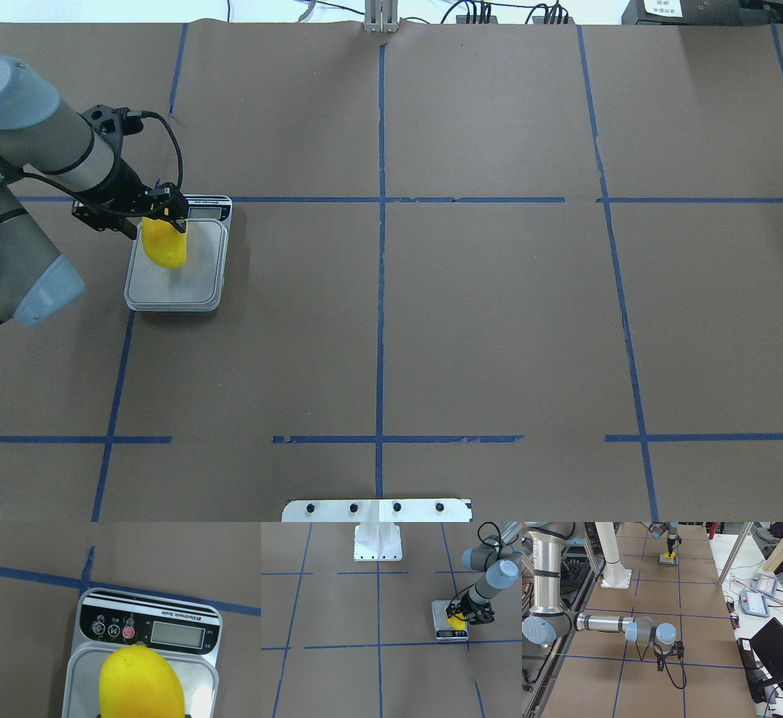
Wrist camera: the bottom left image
### Okay, and how long is the display at (x=177, y=635) in meters?
Somewhere around 0.055 metres.

### Can you estimate how wide the display at (x=177, y=635) actually is in meters?
Something like 0.021 metres.

### How far from the camera would you say the display at (x=177, y=635) is in meters?
0.197 metres.

